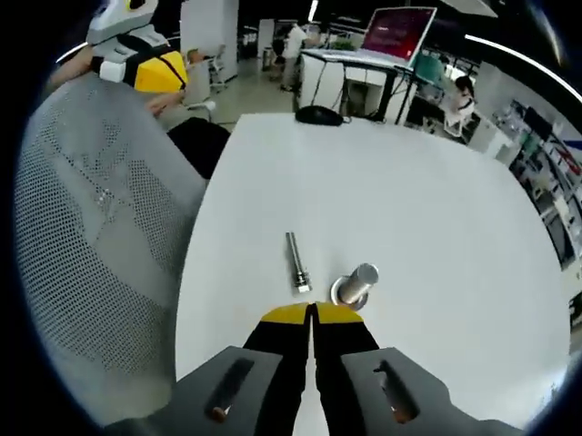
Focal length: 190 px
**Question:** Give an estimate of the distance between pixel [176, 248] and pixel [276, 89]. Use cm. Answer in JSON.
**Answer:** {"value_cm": 390.7}

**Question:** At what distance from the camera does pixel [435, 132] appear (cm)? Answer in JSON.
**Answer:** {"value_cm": 203.5}

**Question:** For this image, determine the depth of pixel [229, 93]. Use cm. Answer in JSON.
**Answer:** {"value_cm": 300.9}

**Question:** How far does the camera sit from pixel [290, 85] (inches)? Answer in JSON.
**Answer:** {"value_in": 118.3}

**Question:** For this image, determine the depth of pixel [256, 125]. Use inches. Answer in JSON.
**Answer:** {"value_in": 15.1}

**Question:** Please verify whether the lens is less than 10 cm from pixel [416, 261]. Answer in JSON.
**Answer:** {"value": false}

